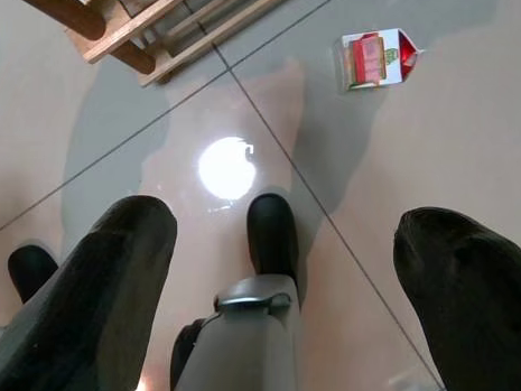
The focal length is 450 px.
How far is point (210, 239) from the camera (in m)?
0.694
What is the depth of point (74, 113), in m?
0.675
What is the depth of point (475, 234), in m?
0.077
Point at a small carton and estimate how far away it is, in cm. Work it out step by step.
Position in the image: (375, 57)
Edge pixels: (340, 63), (420, 53)
Size in pixels = √((420 - 340)² + (63 - 53)²) = 81 px
Actual size ≈ 10.6 cm
Depth = focal length · actual size / size in pixels = 450 · 10.6 / 81 = 58.9 cm
